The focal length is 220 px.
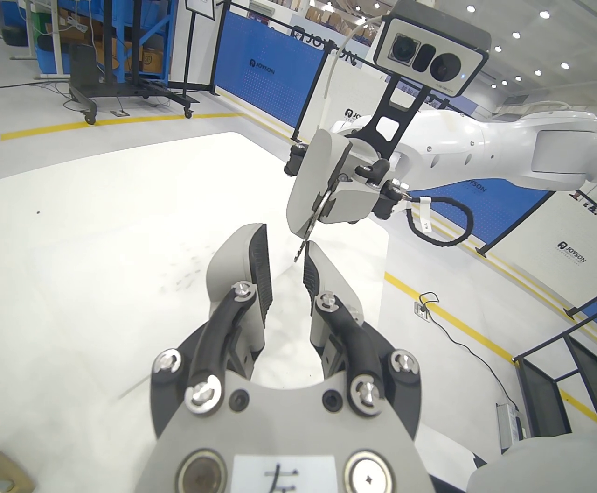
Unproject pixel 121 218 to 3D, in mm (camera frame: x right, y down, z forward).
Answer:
(-250, -43, 321)

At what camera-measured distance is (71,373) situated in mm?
187

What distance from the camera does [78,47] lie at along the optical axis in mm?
1467

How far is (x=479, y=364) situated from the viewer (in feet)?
4.72

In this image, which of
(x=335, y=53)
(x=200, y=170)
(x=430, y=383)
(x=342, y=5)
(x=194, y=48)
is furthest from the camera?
(x=342, y=5)

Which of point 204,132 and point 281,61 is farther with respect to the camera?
point 281,61

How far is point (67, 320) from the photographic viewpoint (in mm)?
212

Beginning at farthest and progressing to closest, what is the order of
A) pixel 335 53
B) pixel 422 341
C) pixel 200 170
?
pixel 335 53
pixel 422 341
pixel 200 170

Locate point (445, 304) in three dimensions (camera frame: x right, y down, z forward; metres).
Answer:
(1.259, 0.461, 1.765)

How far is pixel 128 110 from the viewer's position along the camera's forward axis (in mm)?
2035

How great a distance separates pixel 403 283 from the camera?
68.41 inches

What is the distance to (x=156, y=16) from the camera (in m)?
2.16

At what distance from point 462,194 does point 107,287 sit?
3.28 metres

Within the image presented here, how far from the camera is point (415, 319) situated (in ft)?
5.00

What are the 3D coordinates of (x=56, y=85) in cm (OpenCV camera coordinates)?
(-222.2, -153.3, 186.9)

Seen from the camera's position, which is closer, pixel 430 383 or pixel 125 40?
pixel 430 383

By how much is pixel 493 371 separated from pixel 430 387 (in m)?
0.68

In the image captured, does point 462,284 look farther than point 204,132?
No

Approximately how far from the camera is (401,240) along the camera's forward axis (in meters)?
2.21

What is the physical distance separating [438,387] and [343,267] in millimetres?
1286

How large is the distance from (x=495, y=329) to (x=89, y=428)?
8.406 feet

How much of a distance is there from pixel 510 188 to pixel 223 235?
3.27 m

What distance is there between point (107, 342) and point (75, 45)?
2.49 metres
